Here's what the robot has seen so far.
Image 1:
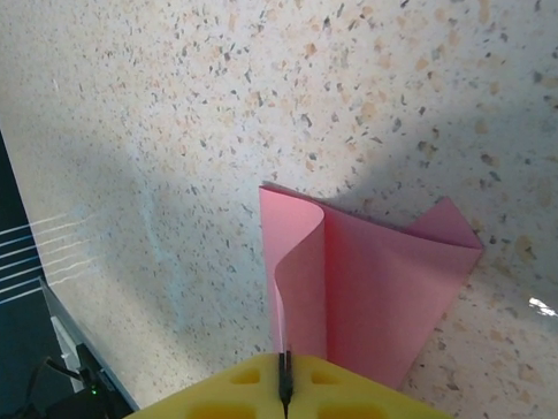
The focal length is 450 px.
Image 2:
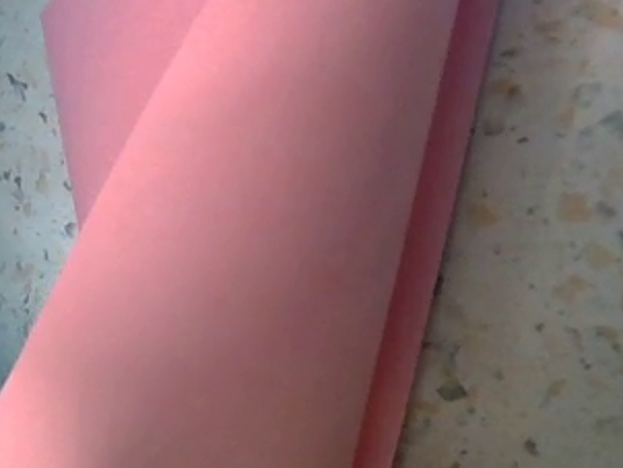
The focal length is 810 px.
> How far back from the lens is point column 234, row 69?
The range from the camera to point column 234, row 69 is 70mm.
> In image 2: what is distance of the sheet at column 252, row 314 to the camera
By my estimate, the sheet at column 252, row 314 is 73mm from the camera.
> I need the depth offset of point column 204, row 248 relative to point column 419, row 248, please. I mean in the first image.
Seen from the camera, point column 204, row 248 lies further off than point column 419, row 248 by about 98mm.
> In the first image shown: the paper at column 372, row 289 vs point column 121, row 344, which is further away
Between the paper at column 372, row 289 and point column 121, row 344, the greater distance from the camera belongs to point column 121, row 344.
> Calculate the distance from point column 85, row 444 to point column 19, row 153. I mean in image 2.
The straight-line distance between point column 85, row 444 and point column 19, row 153 is 71mm.
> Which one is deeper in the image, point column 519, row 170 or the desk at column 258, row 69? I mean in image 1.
Between the desk at column 258, row 69 and point column 519, row 170, the object deeper in the scene is the desk at column 258, row 69.
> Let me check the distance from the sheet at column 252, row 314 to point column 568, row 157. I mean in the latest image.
The actual distance between the sheet at column 252, row 314 and point column 568, row 157 is close to 32mm.
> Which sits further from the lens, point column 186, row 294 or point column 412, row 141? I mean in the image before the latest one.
For point column 412, row 141 versus point column 186, row 294, the deeper object is point column 186, row 294.
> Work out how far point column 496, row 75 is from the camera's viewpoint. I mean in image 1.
Point column 496, row 75 sits 85mm from the camera.
